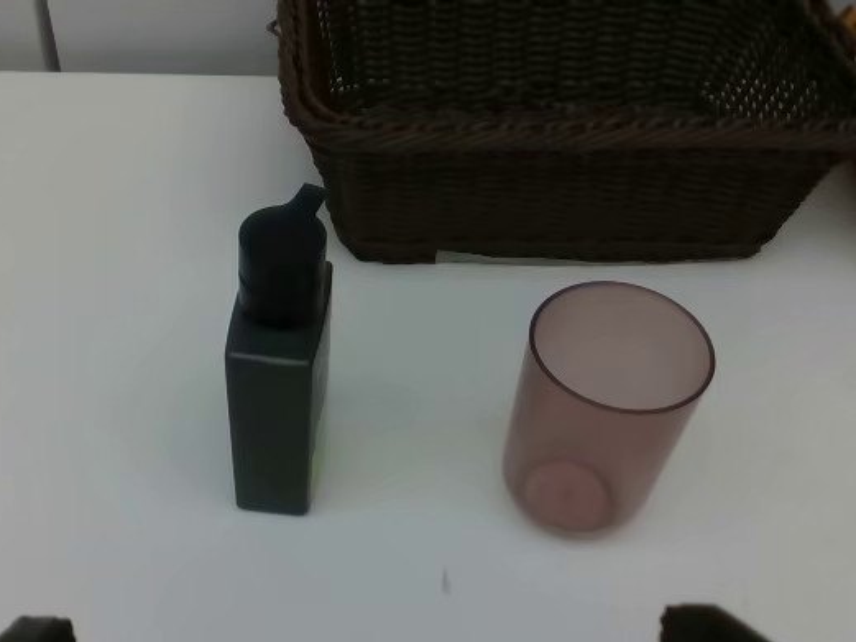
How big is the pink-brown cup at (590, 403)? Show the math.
Actual size ≈ 10.8 cm
Endpoints: (530, 516), (652, 291)
Apparent size = √((652 − 530)² + (516 − 291)²) = 256 px
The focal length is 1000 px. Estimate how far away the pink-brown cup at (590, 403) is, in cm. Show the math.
Depth = focal length × actual size / apparent size = 1000 × 10.8 / 256 = 42.2 cm
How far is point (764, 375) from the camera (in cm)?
50.2
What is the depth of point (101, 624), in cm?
40.6
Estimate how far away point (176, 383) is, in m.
0.491
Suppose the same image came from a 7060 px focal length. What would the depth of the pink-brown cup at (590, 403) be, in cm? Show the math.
Depth = focal length × actual size / apparent size = 7060 × 10.8 / 256 = 297.8 cm
